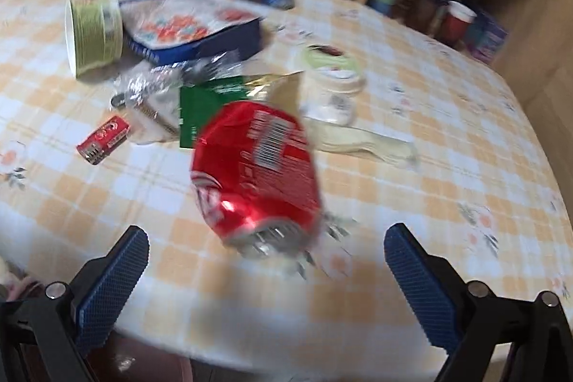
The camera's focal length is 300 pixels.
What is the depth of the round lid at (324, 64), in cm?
35.6
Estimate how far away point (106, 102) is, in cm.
25.8
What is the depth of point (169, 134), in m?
0.25
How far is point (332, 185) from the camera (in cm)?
24.8
